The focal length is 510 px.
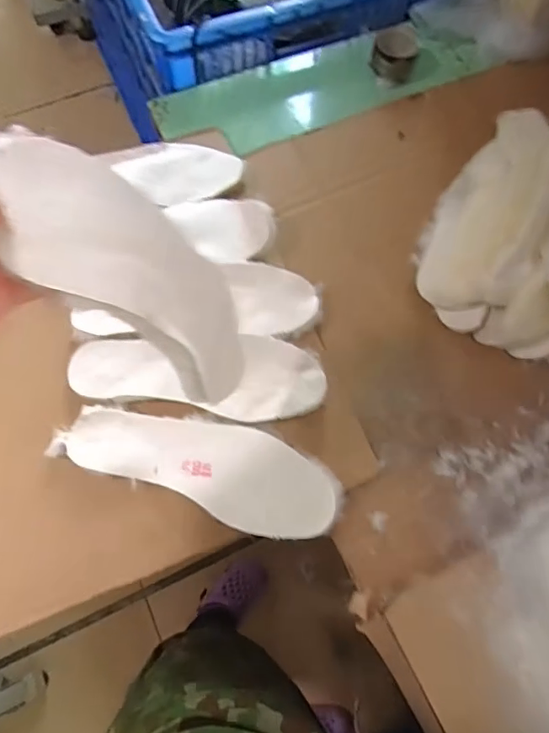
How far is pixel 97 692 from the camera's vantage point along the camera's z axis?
1.067 metres

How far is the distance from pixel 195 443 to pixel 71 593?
0.653 feet

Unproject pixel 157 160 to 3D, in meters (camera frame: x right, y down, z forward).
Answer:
(-0.150, -0.263, 0.654)

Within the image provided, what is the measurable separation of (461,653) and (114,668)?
895mm

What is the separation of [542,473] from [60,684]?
3.527 ft

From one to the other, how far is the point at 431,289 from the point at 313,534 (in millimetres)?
298

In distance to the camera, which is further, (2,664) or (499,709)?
(2,664)

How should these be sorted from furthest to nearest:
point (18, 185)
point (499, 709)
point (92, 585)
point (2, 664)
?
point (2, 664) → point (92, 585) → point (499, 709) → point (18, 185)

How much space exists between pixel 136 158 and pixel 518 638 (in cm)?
66.9

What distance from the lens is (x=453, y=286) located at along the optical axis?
0.559 meters

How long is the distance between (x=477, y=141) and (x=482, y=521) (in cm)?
48.0

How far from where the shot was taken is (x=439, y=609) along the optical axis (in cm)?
46.8

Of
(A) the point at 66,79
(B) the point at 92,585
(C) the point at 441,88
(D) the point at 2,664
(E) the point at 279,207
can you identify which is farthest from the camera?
(A) the point at 66,79

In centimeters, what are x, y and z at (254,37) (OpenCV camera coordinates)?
(-2.8, -46.3, 72.1)

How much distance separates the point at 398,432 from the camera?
1.819ft

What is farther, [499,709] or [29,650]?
[29,650]

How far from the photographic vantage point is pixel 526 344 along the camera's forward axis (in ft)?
1.786

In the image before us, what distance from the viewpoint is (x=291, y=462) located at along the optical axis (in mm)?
517

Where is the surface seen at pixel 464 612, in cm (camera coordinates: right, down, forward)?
(17.3, 22.3, 46.5)

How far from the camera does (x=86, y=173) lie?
0.855ft

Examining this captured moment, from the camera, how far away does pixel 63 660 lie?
1.100 m

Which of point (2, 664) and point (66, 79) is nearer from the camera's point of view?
point (2, 664)

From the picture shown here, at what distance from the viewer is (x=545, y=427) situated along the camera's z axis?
1.789ft
